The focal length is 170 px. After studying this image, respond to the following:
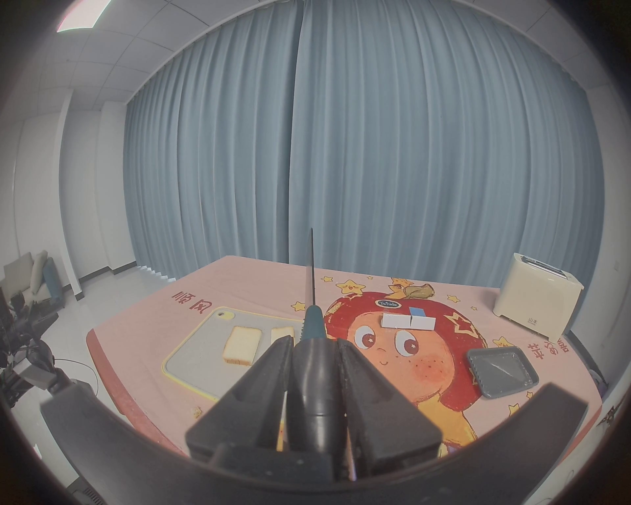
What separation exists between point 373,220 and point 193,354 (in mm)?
979

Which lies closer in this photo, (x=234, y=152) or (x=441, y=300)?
(x=441, y=300)

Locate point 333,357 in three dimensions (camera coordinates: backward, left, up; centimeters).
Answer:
(-7.3, -0.9, -4.9)

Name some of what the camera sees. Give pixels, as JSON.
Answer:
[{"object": "dark tray", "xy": [502, 371]}]

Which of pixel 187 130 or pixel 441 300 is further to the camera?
pixel 187 130

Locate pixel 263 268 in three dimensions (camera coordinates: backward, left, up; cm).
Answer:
(-58.5, 18.1, -5.5)

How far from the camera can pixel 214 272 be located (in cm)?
53.9

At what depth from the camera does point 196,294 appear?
40.5 cm

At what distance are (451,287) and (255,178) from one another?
1.188 m

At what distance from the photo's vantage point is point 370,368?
6.1 cm

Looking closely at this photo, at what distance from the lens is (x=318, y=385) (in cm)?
6.0

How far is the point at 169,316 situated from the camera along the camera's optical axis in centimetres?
30.9

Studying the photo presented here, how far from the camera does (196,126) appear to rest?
106.0 cm

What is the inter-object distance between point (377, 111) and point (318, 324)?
1.108 m

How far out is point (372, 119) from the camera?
769 millimetres

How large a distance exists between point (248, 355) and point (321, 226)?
88.3 centimetres

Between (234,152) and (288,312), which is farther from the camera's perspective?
(234,152)

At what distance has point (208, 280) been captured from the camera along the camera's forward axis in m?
0.483
